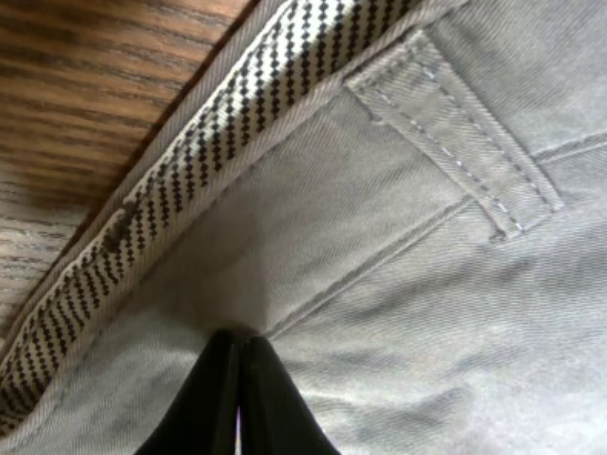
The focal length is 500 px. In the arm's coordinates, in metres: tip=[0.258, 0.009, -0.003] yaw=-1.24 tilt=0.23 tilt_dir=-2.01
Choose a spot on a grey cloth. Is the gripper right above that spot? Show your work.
Grey cloth: pixel (464, 242)
Spot straight below the gripper: (238, 356)
Error right in the picture ~ 0.041 m
Error up in the picture ~ 0.023 m
Picture right, in the arm's axes = (cos(yaw), sin(yaw)) = (cos(-1.24), sin(-1.24)) = (0.325, -0.946)
Picture up, in the arm's axes = (-sin(yaw), cos(yaw)) = (0.946, 0.325)
Move = error right * picture right + error up * picture up = 0.041 * (0.325, -0.946) + 0.023 * (0.946, 0.325) = (0.035, -0.031) m
Goal = tip + move = (0.258, 0.009) + (0.035, -0.031) = (0.293, -0.022) m
Length of the move = sqrt(0.035**2 + (-0.031)**2) = 0.047 m
Lined up (within 0.02 m)? 0.047 >= 0.02, so no
